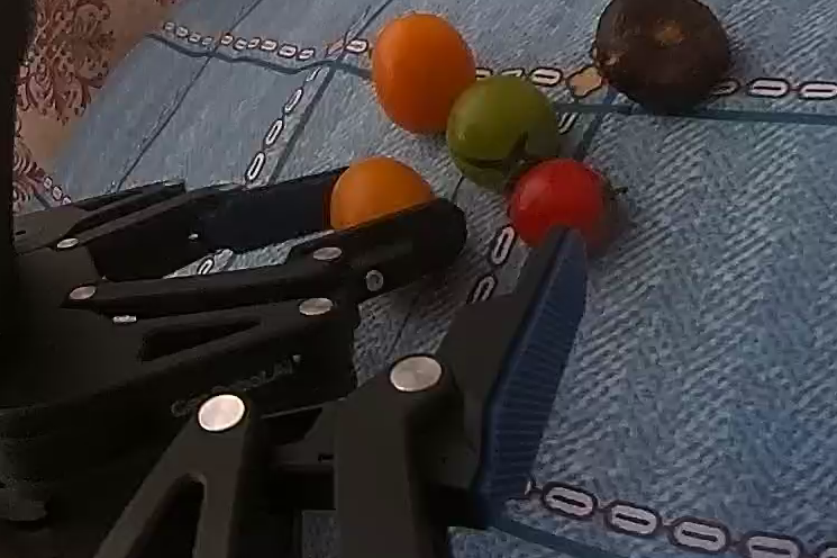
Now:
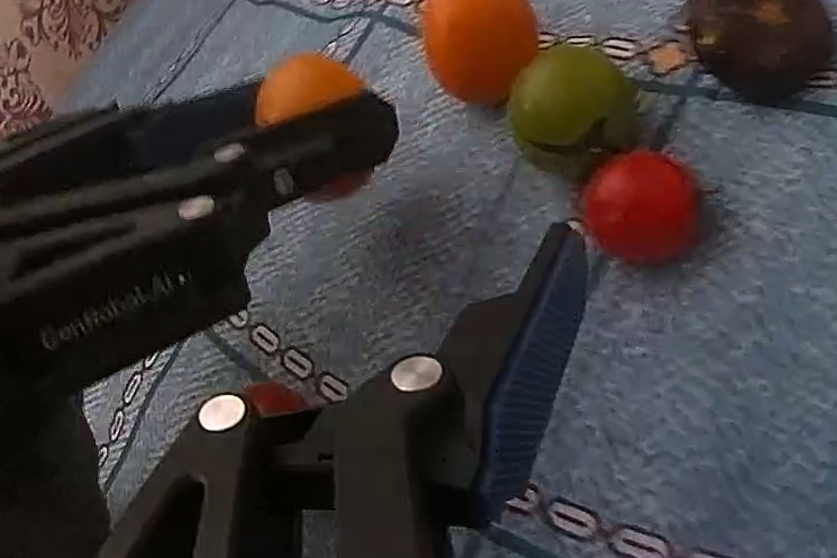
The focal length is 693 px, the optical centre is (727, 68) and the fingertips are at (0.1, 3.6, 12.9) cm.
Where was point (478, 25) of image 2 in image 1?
[420, 64]
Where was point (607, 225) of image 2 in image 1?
[530, 225]
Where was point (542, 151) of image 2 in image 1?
[477, 167]
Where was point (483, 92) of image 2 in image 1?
[429, 124]
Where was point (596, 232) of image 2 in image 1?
[522, 232]
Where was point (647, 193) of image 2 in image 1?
[564, 196]
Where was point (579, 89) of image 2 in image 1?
[507, 112]
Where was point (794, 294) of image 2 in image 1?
[696, 275]
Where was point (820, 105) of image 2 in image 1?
[720, 111]
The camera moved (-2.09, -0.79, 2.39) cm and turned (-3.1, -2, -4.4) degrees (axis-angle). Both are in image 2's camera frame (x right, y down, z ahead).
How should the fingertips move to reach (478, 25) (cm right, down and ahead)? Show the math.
Same point in image 1: (420, 64)
Lens distortion: too large to triangulate
Depth: about 19.0 cm
Right of the camera: about -7.2 cm
Down from the camera: about -1.2 cm
From the fingertips = (right, down, depth) - fingertips = (-7.2, -1.2, 19.0) - (0.1, 3.6, 12.9) = (-7.3, -4.8, 6.1) cm
If I closed now, would that point be between the fingertips? no
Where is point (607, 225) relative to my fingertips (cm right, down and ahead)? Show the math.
Same point in image 1: (530, 225)
Lens distortion: too large to triangulate
Depth: about 15.3 cm
Right of the camera = (x - centre x) * depth / focal length = (607 - 727) * 15.3 / 693 = -2.6 cm
Down from the camera = (y - centre y) * depth / focal length = (225 - 68) * 15.3 / 693 = 3.5 cm
From the fingertips = (right, down, depth) - fingertips = (-2.6, 3.5, 15.3) - (0.1, 3.6, 12.9) = (-2.7, -0.1, 2.4) cm
If I closed now, would that point be between the fingertips? no
